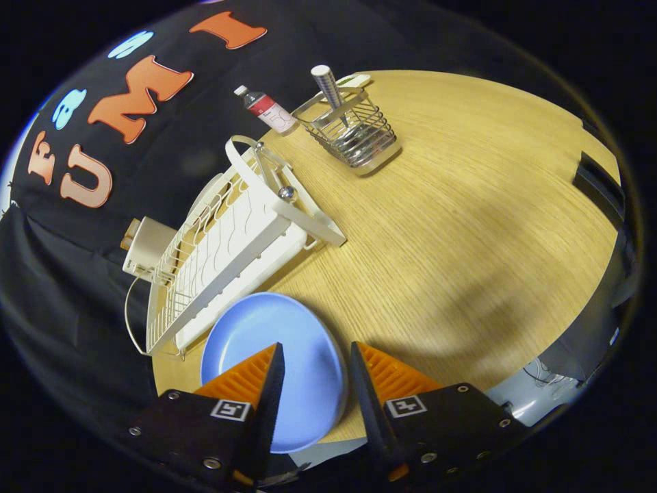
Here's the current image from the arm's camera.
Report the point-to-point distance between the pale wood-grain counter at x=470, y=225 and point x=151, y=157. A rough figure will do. 0.85 meters.
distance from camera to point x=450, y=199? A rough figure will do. 0.18 meters.
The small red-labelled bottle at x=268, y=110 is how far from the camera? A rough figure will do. 0.38 meters.
